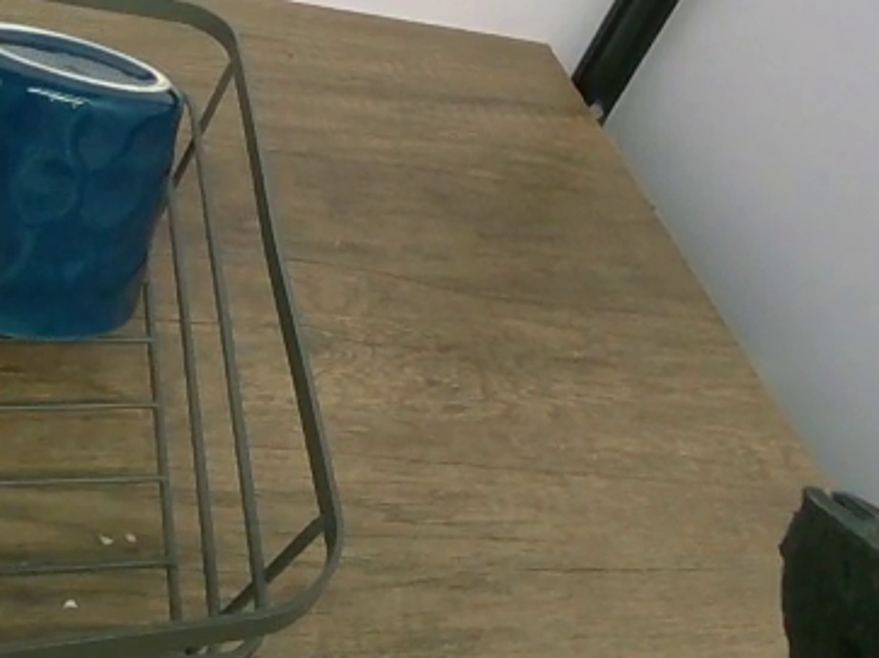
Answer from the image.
Question: Scanning the gripper right-to-left across the camera view, does it line up with the glossy dark blue cup before or after crossing where it is now?
Answer: after

Question: If the image were cropped to keep only x >= width / 2, would the glossy dark blue cup be cut out?
Answer: yes

Question: Gust hitting the dish rack @ (115, 499) on its centre-facing side: would it move right or left in the photo?
Answer: left

